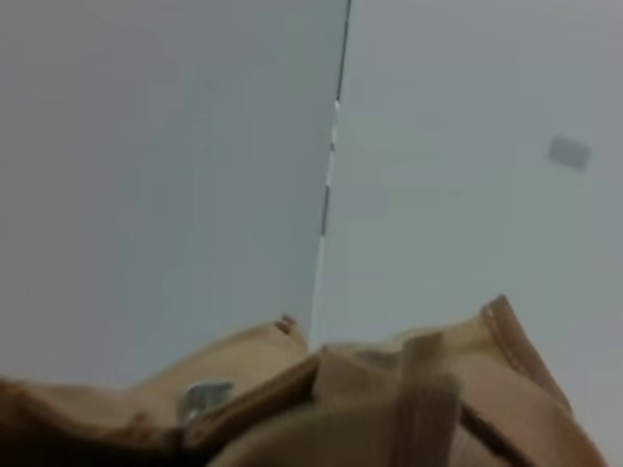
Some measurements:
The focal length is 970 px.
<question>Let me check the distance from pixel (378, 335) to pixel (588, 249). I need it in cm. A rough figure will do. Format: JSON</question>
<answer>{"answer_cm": 18}</answer>
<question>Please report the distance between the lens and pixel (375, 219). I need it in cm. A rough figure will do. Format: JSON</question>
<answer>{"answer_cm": 80}</answer>
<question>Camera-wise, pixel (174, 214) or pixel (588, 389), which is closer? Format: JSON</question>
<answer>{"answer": "pixel (174, 214)"}</answer>
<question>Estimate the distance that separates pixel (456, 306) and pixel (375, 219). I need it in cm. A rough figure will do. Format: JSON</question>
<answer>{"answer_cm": 10}</answer>
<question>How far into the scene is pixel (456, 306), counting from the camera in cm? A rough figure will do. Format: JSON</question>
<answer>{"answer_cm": 78}</answer>
